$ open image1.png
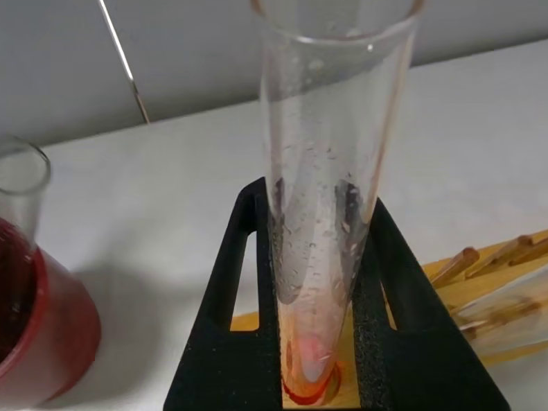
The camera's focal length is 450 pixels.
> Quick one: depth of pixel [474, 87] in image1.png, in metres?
0.342
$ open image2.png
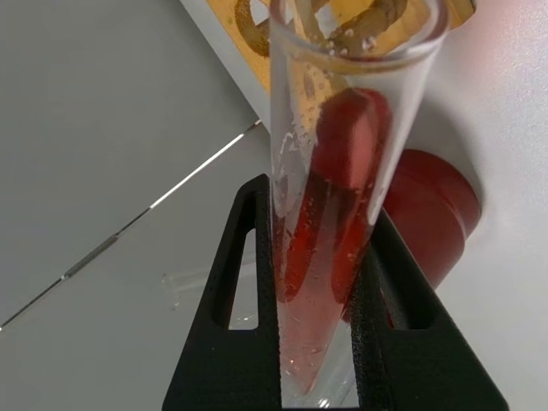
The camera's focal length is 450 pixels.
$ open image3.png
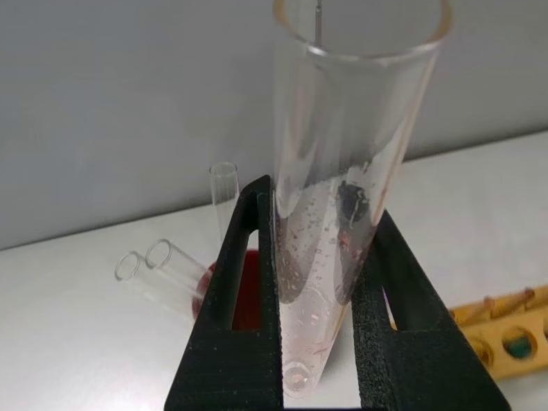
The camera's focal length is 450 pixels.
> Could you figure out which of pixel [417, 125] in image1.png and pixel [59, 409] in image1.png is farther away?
pixel [417, 125] in image1.png
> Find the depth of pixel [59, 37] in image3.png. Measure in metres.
0.266
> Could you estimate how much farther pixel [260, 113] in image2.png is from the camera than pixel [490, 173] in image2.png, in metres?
0.129
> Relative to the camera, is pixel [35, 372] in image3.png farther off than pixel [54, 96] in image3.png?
yes
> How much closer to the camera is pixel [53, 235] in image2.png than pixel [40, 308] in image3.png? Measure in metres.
0.108
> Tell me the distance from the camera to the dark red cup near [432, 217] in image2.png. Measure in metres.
0.242
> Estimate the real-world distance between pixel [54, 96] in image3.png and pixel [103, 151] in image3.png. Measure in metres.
0.066
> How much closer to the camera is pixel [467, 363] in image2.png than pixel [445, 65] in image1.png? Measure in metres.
0.278
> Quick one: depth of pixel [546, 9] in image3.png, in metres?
0.334
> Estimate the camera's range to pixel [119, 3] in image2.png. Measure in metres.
0.337
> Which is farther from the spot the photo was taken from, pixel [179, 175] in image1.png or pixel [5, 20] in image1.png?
pixel [179, 175] in image1.png
